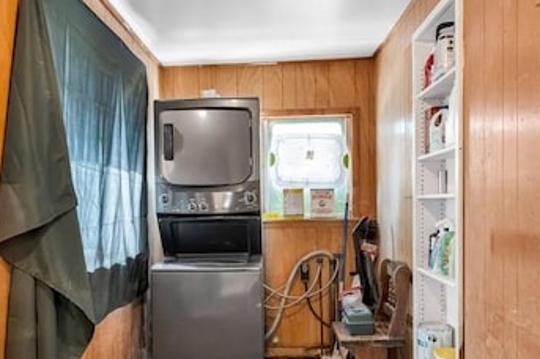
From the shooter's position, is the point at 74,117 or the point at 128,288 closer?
the point at 74,117

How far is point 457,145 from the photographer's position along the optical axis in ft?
6.58

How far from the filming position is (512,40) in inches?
62.1

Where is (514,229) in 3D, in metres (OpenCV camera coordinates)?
(0.81, 0.17, 1.54)

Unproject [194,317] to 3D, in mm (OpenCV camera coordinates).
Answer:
(-484, 876, 2801)

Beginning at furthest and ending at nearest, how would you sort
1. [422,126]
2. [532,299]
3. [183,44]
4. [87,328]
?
[183,44], [422,126], [87,328], [532,299]

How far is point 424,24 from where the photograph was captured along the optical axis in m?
2.47

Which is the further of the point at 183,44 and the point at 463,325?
the point at 183,44

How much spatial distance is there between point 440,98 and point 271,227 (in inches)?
68.0

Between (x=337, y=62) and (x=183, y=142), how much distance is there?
5.13 feet

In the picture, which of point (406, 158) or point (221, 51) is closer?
point (406, 158)

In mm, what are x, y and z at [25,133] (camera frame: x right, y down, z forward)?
(-861, -161, 1564)

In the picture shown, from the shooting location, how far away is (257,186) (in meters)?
3.06

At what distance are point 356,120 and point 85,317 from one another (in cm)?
275

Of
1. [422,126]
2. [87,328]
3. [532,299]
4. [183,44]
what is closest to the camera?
[532,299]

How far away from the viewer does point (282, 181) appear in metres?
3.86

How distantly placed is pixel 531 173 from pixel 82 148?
1.74 metres

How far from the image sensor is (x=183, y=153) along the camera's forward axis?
305 centimetres

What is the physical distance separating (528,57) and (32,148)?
1666mm

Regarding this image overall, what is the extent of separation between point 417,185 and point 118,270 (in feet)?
5.67

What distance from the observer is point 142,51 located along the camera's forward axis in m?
3.29

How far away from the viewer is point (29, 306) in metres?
1.53

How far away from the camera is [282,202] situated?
380cm
